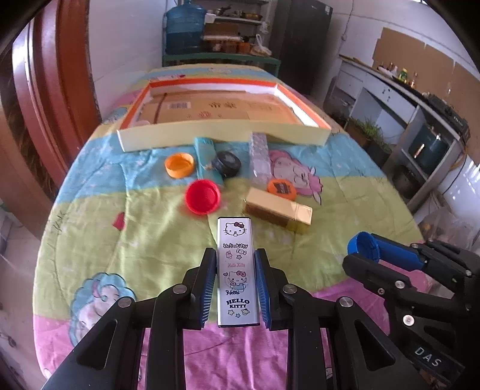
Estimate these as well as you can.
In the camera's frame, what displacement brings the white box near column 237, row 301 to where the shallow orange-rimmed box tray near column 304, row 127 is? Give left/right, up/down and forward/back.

94 mm right / 167 mm up / 127 mm forward

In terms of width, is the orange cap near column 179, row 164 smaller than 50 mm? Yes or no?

yes

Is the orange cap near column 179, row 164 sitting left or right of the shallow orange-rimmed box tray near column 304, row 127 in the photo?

left

